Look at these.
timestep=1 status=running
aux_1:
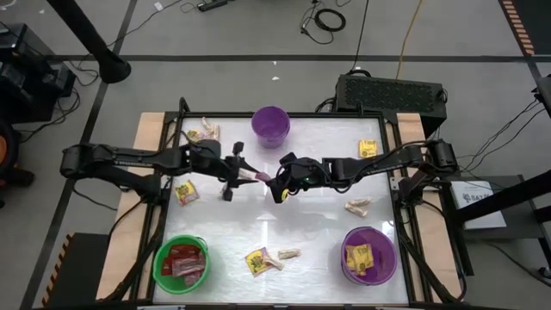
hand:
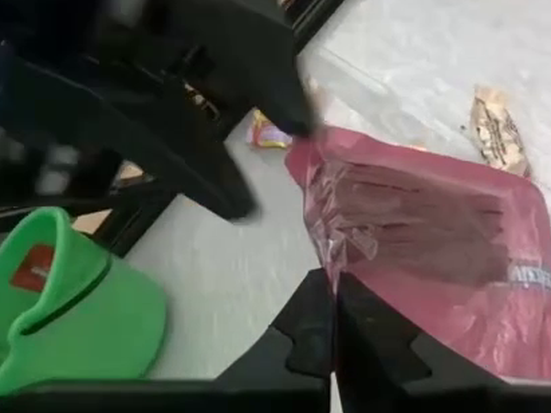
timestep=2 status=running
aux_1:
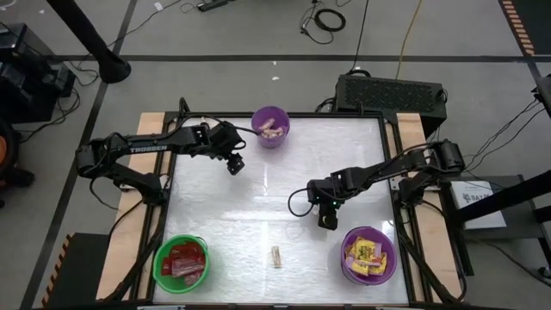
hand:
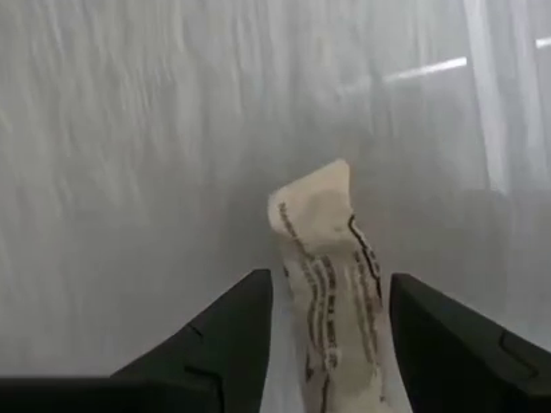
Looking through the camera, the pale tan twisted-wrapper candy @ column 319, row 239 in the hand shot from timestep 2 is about 0.107 m away.
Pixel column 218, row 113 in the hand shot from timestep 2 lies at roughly 0.127 m from the camera.
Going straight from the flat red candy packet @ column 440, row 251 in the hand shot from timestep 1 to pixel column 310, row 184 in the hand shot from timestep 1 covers 0.038 m.
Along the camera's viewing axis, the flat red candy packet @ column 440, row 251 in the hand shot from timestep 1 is 0.110 m out.
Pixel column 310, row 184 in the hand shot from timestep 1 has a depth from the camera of 0.108 m.
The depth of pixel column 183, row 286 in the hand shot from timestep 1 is 0.439 m.
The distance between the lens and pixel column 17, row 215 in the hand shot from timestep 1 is 0.451 m.
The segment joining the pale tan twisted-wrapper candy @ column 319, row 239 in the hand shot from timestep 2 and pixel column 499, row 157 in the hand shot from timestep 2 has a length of 0.051 m.
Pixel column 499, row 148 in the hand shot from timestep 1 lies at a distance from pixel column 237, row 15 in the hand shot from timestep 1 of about 0.219 m.
